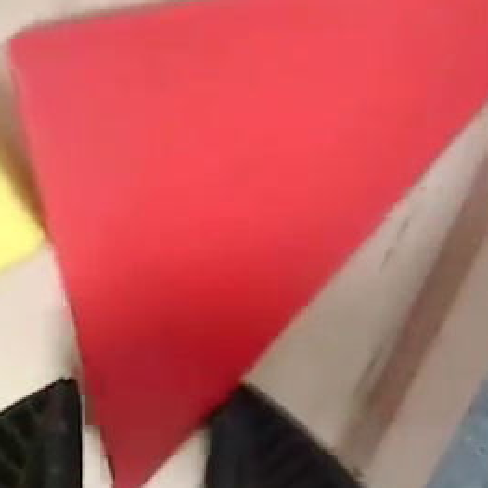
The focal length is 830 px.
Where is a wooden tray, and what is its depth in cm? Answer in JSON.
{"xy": [383, 364], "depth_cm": 12.1}
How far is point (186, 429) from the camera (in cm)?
12.2
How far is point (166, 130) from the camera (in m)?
0.103
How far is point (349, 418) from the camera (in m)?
0.126
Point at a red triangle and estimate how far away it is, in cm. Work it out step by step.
Position in the image: (227, 138)
Endpoints: (149, 5), (383, 217)
Apparent size = √((383 − 149)² + (217 − 5)²) = 316 px
Real size ≈ 4.0 cm
Distance from the camera = focal length × real size ÷ apparent size = 830 × 4.0 ÷ 316 = 10.5 cm
